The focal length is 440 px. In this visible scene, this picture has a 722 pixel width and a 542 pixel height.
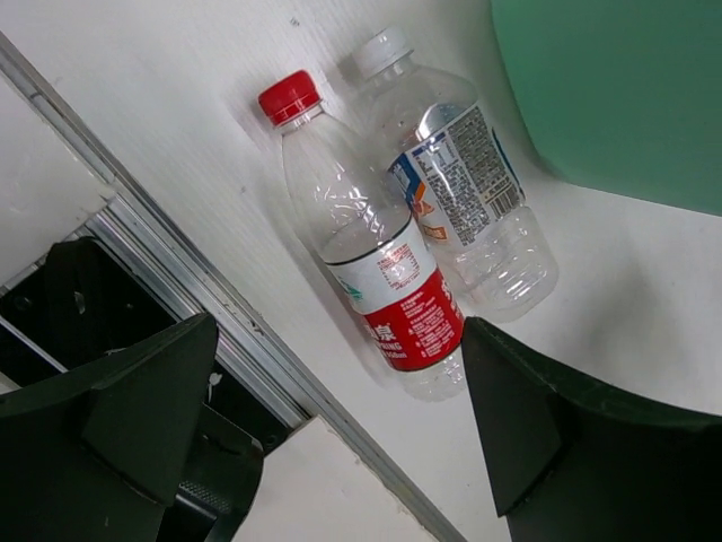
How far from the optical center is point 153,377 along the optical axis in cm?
10.7

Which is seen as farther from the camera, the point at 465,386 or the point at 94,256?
the point at 465,386

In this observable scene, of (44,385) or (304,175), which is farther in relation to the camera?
(304,175)

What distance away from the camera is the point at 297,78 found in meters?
0.234

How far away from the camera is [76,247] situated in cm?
26.0

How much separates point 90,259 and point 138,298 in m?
0.036

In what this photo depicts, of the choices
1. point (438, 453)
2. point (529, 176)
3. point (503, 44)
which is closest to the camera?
point (503, 44)

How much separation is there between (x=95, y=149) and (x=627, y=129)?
292 mm

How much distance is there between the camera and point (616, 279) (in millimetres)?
388

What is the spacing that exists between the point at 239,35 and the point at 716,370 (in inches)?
21.51

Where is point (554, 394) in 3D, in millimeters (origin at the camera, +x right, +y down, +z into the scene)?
(37, 22, 81)

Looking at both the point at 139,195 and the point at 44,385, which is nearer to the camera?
the point at 44,385

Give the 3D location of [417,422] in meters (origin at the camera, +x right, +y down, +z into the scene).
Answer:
(0.055, 0.124, 0.373)

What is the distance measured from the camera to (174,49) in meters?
0.249

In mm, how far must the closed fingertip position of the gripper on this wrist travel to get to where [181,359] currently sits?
51

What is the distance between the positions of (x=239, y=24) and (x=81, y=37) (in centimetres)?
8.5

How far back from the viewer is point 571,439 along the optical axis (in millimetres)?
73

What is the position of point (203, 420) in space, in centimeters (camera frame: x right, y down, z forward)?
(-6.5, 6.4, 19.4)

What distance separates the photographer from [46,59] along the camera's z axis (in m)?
0.235

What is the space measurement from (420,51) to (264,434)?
0.289m

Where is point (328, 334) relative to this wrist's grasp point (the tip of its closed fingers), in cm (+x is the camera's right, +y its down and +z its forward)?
(-1.2, 2.7, 17.8)

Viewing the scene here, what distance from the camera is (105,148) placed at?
25.4cm

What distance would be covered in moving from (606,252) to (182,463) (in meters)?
0.372

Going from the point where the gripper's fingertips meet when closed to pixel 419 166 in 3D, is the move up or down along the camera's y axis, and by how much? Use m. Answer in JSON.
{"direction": "up", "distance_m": 0.077}

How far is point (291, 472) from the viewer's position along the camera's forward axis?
13.72 inches

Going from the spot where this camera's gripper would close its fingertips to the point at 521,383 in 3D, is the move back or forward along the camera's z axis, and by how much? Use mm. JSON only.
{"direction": "back", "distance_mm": 55}

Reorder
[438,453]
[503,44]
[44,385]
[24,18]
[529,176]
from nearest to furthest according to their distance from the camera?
[44,385], [24,18], [503,44], [529,176], [438,453]
